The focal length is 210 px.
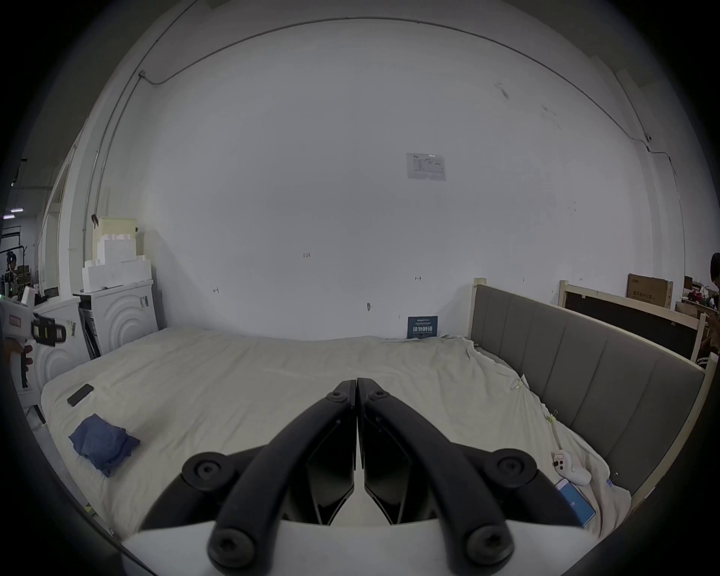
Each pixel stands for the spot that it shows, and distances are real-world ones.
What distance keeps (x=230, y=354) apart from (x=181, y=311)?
0.794m

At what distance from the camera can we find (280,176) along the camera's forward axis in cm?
107.3

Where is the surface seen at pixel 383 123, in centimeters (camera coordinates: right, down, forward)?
(13.8, -97.8, 101.0)

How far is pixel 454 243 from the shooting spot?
1.110 m

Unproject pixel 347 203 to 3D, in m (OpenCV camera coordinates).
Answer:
(-0.069, -0.461, 1.094)

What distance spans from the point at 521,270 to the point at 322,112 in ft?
5.250

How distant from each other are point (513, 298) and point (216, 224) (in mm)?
1649

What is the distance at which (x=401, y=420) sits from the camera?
67 millimetres

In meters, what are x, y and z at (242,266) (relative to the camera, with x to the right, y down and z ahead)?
(-0.715, -0.136, 1.156)

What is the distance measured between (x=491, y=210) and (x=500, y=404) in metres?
1.069

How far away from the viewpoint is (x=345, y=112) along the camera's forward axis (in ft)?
3.286

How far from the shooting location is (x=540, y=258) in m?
1.100

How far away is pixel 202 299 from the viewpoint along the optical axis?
1.193 meters

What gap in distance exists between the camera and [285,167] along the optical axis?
1.065 metres

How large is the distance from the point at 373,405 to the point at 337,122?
140.4 cm

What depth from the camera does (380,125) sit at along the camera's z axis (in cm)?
101.3

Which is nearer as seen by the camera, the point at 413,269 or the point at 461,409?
the point at 461,409

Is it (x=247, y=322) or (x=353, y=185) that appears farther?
(x=247, y=322)

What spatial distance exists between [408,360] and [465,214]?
2.819ft

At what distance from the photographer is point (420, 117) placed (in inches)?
39.12
